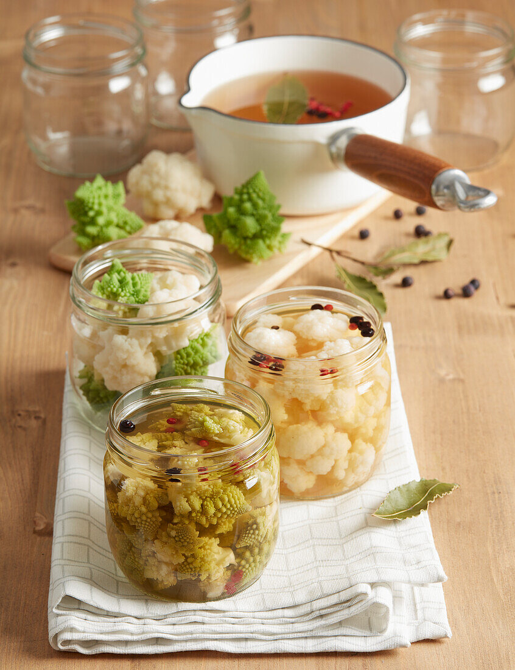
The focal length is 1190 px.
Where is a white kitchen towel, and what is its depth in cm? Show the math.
Location: (293, 592)
Opposite edges: (52, 569), (443, 572)
Size in pixels = sqrt((443 - 52)**2 + (572 - 569)**2) = 391 px
Physical size ~ 19.8 cm
Distance from the camera = focal length * physical size / size in pixels = 1190 * 19.8 / 391 = 60.3 cm
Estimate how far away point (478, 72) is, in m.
0.92
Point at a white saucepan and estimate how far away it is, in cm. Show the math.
Location: (327, 145)
Opposite edges: (187, 91), (493, 193)
Size in pixels = sqrt((493 - 187)**2 + (193 - 91)**2) = 323 px
Physical size ~ 23.2 cm
Distance from the camera = focal length * physical size / size in pixels = 1190 * 23.2 / 323 = 85.5 cm
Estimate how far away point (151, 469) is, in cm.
56.9
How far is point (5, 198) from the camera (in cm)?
94.9
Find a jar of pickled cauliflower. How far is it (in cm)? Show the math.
Location: (190, 487)
Opposite edges: (188, 376), (194, 602)
Size in pixels = sqrt((194 - 188)**2 + (602 - 376)**2) = 226 px
Physical size ~ 11.0 cm
Distance from the camera = focal length * physical size / size in pixels = 1190 * 11.0 / 226 = 57.9 cm
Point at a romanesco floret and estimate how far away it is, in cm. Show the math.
Location: (249, 222)
Opposite edges: (246, 181), (253, 262)
Size in pixels = sqrt((253 - 246)**2 + (262 - 181)**2) = 81 px
Physical size ~ 5.6 cm
Distance from the camera = focal length * physical size / size in pixels = 1190 * 5.6 / 81 = 82.3 cm
